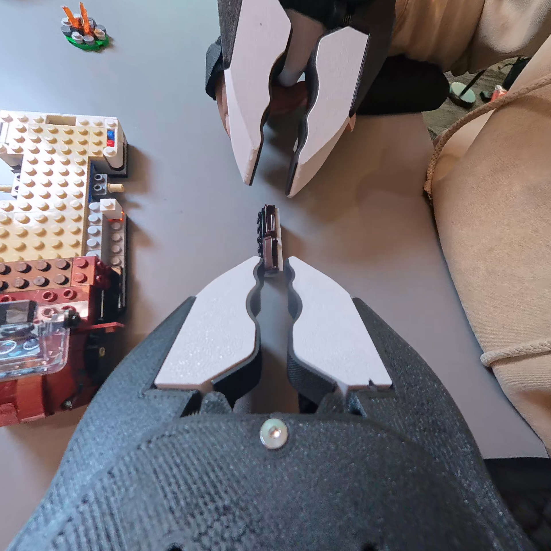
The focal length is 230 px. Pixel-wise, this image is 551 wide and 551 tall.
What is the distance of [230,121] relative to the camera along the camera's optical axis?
130 millimetres

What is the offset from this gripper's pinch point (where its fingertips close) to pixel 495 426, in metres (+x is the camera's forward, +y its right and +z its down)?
(0.020, 0.157, 0.116)

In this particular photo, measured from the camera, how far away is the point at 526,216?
15.6 cm

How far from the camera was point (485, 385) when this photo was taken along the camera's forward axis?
173 mm

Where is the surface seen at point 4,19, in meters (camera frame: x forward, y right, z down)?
(0.190, -0.223, -0.211)

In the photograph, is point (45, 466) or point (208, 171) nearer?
point (45, 466)

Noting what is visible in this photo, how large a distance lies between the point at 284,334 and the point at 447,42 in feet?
1.139

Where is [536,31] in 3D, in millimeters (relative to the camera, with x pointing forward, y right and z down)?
(211, 238, -223)

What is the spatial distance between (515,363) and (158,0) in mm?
448

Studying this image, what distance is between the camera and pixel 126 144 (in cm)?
17.2

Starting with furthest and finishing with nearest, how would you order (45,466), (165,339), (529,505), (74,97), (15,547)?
1. (74,97)
2. (529,505)
3. (45,466)
4. (165,339)
5. (15,547)

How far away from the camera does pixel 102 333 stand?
0.435 feet

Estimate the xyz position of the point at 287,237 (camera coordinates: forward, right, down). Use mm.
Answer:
(180, 10, -30)

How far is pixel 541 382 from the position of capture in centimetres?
13.7

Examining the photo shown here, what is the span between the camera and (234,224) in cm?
17.4

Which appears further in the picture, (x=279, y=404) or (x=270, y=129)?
(x=270, y=129)

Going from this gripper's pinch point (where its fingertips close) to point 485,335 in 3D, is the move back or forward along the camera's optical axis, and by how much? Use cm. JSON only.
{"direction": "forward", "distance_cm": 2.7}

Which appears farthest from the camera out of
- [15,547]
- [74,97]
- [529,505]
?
[74,97]

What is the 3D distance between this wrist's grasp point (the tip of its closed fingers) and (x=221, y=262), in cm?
4.2

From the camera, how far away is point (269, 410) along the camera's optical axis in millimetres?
139

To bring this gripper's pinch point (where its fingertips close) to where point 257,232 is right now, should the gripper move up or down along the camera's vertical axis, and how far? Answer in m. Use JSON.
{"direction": "up", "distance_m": 0.023}

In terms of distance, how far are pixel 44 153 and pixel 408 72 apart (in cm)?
34.5

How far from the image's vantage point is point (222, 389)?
67 millimetres

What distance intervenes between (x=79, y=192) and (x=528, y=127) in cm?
29.1

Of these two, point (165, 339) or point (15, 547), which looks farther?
point (165, 339)

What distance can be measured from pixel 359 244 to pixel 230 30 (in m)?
0.154

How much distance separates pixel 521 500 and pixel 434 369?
75mm
